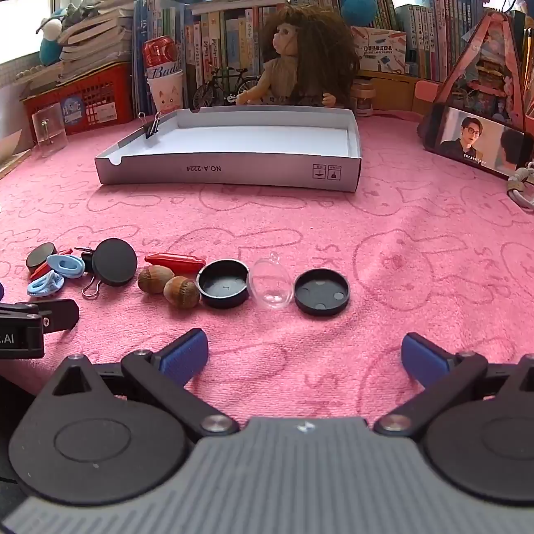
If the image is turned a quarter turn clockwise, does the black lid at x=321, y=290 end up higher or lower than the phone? higher
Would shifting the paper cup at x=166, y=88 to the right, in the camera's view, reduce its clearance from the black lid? yes
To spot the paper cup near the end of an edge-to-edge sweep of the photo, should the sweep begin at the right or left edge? right
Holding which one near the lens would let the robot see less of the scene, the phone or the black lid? the phone
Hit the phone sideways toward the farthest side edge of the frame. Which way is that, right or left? left
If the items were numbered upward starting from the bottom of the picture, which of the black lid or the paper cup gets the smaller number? the black lid
